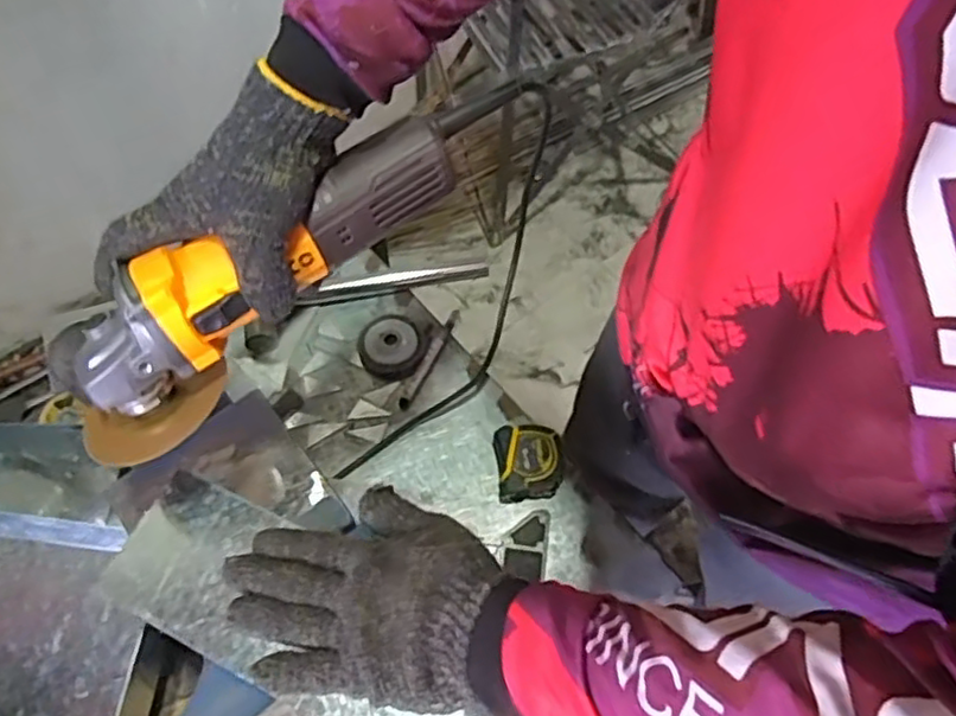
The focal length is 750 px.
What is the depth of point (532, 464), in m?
0.77
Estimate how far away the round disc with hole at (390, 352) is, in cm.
88.7
